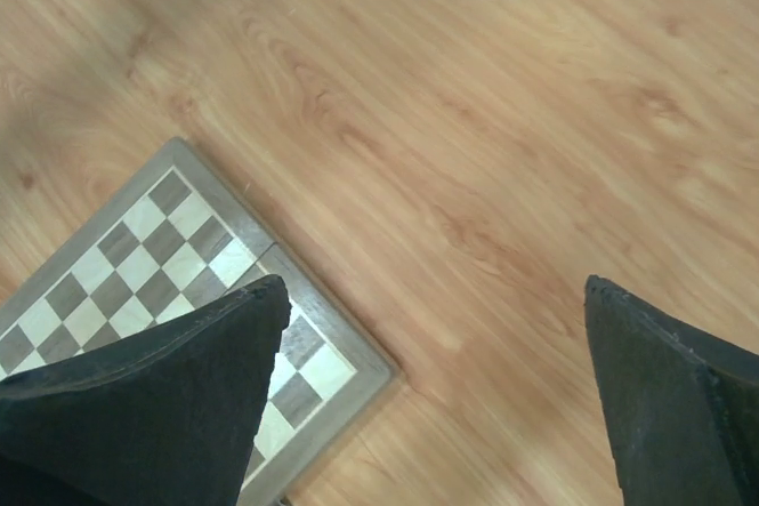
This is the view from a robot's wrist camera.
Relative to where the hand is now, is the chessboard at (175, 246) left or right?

Left.

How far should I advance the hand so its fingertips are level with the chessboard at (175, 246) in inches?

Approximately 6.6 in.

